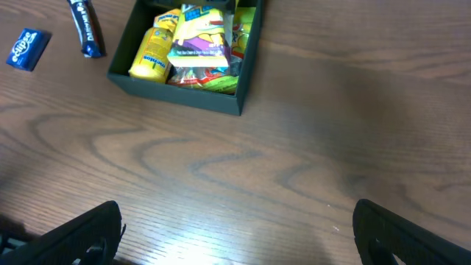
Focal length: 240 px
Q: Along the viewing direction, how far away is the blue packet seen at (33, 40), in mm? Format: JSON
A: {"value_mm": 439}
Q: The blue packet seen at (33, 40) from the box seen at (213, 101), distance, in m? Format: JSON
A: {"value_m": 0.374}
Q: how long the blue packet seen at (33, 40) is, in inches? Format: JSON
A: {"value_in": 3.1}
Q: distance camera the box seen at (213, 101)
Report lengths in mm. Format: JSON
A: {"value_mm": 354}
